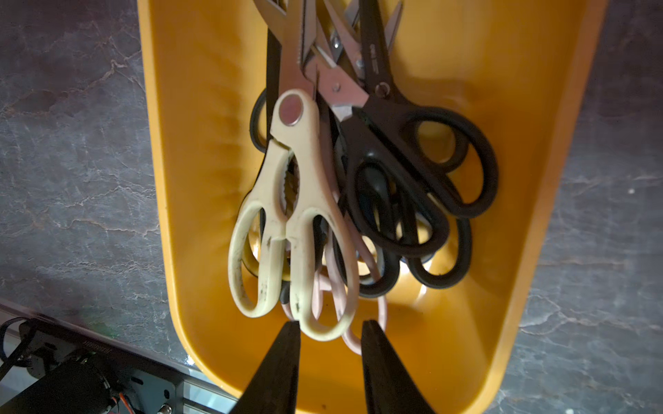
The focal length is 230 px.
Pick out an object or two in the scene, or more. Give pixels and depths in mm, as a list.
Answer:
- storage box [201,143]: 130 mm

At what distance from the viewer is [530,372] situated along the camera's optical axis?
0.534 feet

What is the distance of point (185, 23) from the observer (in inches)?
4.39

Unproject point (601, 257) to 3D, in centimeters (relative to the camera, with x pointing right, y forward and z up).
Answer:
(16.5, 14.0, -3.0)

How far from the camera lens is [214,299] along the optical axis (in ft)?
0.483

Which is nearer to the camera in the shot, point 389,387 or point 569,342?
point 389,387

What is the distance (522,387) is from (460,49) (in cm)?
21.6

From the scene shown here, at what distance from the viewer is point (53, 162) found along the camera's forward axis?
0.685 feet

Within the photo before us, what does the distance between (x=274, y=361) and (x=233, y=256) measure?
3.29 inches

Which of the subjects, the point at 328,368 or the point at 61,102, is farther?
the point at 61,102

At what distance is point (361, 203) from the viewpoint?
11.7 cm

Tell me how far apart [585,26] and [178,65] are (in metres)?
0.155

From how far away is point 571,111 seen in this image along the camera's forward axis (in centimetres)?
7.5

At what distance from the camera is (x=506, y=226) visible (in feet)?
0.314

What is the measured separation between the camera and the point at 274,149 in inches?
5.08

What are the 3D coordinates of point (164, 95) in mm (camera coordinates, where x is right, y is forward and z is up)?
(-75, 106, 46)

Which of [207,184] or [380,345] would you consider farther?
[207,184]
